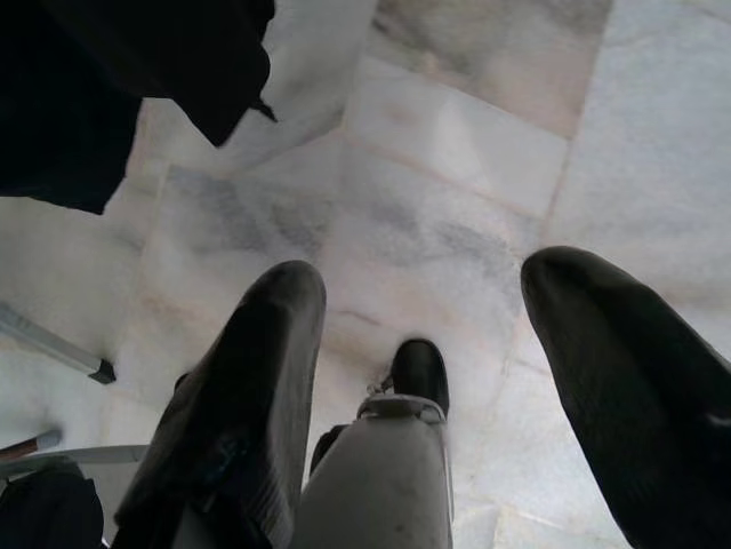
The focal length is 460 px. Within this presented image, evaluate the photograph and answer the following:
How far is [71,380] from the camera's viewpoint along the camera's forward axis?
0.685 m

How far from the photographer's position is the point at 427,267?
622 mm

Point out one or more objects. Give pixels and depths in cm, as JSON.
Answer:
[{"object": "marble floor", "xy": [457, 172], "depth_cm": 61.9}]

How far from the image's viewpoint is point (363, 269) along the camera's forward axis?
633 millimetres

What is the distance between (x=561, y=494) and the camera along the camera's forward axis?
60.1 centimetres

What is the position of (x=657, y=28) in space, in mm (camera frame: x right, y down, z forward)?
(369, -309, 596)

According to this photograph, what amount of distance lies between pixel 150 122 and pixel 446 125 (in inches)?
16.96

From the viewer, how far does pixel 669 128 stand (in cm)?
59.3

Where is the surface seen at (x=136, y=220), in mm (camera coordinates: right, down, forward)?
(-348, -70, 676)

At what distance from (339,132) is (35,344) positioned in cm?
48.5

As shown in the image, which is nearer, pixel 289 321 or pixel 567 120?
pixel 289 321

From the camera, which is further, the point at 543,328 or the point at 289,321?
the point at 543,328

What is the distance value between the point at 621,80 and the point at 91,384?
2.817 feet

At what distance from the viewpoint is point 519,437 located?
1.990 feet

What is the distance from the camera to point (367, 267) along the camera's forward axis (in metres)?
0.632

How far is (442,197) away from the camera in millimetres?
621

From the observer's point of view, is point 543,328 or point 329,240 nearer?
point 543,328

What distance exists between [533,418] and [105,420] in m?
0.615
